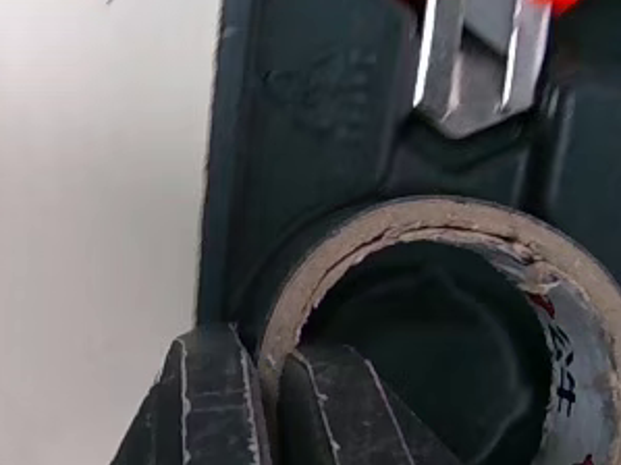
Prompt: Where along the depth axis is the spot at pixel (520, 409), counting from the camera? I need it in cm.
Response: Approx. 12.1 cm.

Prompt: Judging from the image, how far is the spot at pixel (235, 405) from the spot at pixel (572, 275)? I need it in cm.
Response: Approx. 5.9 cm.

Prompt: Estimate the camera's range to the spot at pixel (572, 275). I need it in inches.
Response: Approx. 4.7 in.

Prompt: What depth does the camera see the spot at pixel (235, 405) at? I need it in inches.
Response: Approx. 3.2 in.

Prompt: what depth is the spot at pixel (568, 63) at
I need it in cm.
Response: Approx. 12.8 cm.

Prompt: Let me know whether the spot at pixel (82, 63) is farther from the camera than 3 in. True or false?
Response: True.

